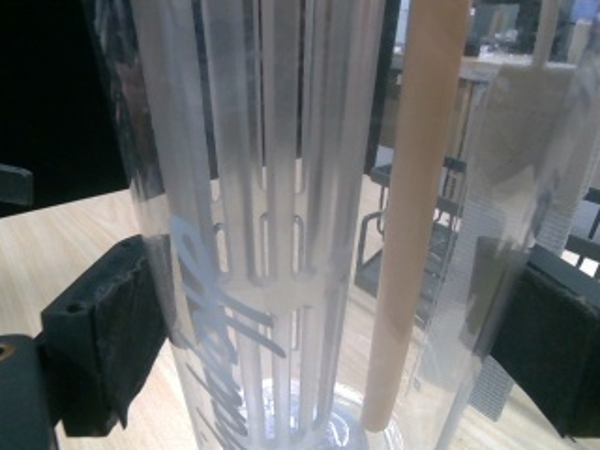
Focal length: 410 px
Input: Report the depth value at pixel (240, 319).
Output: 71 mm.
Input: Say the depth of pixel (312, 244).
Output: 64 mm.
Input: Tell me the distance from the viewpoint to pixel (205, 310).
Output: 71 mm.
Input: Identify the one closer to the camera: pixel (36, 265) or pixel (417, 330).
Output: Pixel (417, 330).
